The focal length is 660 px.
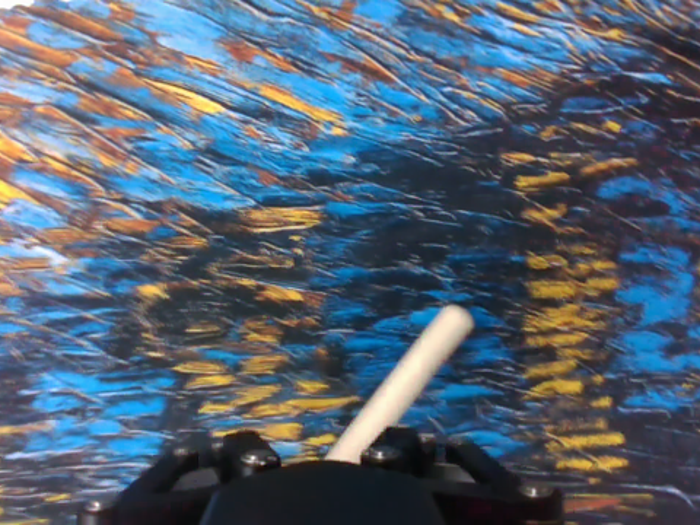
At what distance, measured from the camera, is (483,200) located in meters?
0.297

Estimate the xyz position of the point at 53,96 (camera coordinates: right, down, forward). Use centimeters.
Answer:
(-12.3, -6.8, 27.0)

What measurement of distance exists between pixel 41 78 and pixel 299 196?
0.116 meters

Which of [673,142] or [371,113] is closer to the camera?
[371,113]

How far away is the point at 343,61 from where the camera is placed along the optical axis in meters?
0.285

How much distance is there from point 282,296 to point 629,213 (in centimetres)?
16.3

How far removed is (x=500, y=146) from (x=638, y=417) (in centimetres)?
14.2

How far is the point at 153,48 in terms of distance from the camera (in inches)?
10.80

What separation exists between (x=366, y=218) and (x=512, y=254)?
69 mm

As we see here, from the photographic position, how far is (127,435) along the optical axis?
28.0cm

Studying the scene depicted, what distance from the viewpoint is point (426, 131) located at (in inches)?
11.48

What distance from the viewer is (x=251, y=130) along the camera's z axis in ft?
0.924

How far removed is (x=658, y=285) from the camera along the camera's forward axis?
311 mm

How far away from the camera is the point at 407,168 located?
29.2cm

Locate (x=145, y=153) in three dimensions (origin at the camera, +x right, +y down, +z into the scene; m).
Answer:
(-0.087, -0.046, 0.276)

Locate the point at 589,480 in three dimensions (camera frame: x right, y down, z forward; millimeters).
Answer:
(111, 101, 311)

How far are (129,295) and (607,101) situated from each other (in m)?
0.229

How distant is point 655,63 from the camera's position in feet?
0.996

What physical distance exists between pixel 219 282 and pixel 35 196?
83 mm

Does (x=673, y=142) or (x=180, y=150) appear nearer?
(x=180, y=150)

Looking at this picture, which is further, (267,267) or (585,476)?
(585,476)
